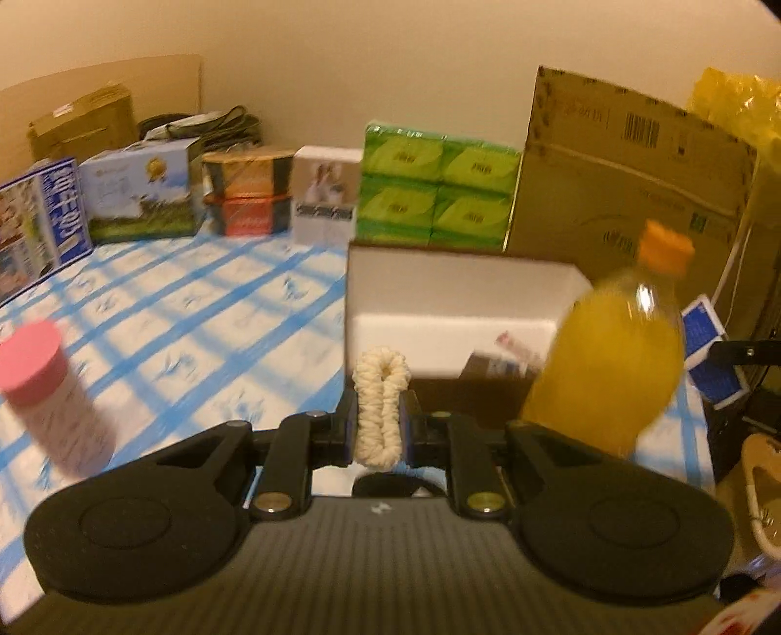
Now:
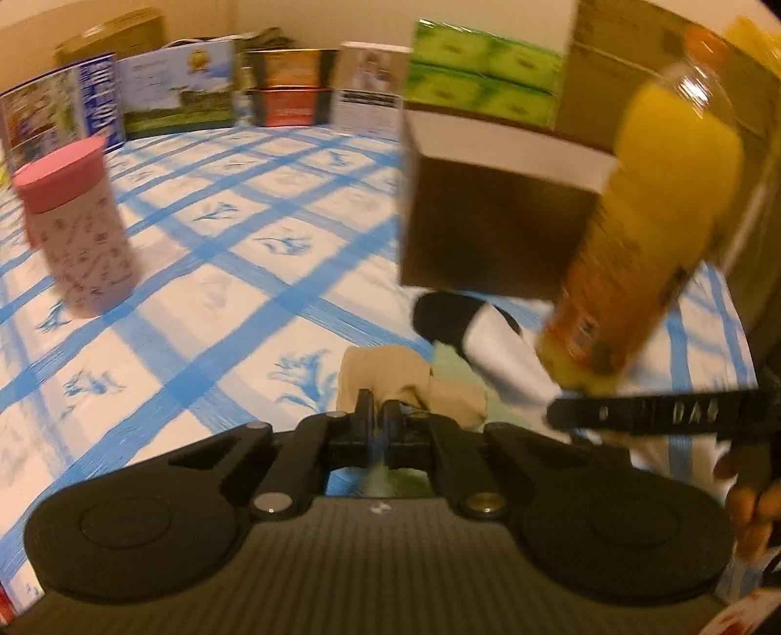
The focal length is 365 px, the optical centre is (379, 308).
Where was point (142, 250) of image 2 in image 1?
[113, 412]
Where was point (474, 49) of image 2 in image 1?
[427, 156]
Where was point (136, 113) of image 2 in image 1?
[101, 220]
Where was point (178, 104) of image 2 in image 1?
[140, 213]
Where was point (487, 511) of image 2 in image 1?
on the gripper
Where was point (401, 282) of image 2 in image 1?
hidden
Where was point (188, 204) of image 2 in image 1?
[150, 354]
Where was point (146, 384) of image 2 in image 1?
hidden
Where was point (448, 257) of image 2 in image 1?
hidden
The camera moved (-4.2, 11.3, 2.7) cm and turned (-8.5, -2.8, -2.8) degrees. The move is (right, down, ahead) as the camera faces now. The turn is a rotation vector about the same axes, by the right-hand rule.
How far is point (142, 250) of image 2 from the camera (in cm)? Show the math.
Same point in image 1: (113, 412)
Lens distortion: too large to triangulate
Depth by eye ≈ 31.7 cm
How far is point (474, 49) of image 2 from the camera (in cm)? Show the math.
Same point in image 1: (427, 156)
Lens distortion: too large to triangulate
Depth by eye ≈ 48.7 cm
